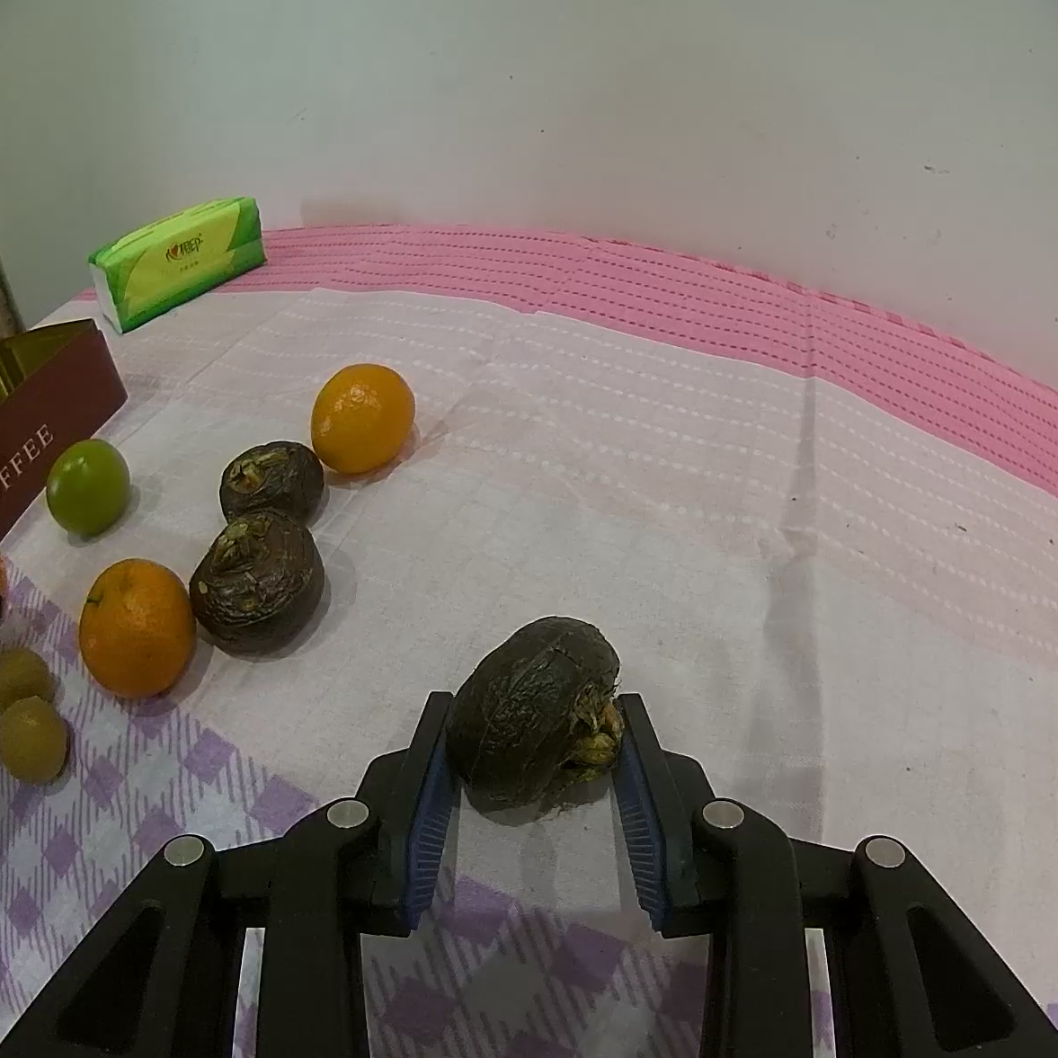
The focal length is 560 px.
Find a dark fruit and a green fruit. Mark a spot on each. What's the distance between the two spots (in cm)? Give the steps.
Dark fruit: at (537, 725), depth ≈ 9.6 cm
Green fruit: at (87, 490), depth ≈ 15.5 cm
Gap in the image plane ≈ 17.4 cm
Depth gap = 15.5 − 9.6 = 5.9 cm
Straight-line distance = √(gap in the image plane² + depth gap²) = √(17.4² + 5.9²) = 18.4 cm
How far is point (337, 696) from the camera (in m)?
0.13
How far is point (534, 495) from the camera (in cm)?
18.1
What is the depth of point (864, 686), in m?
0.13
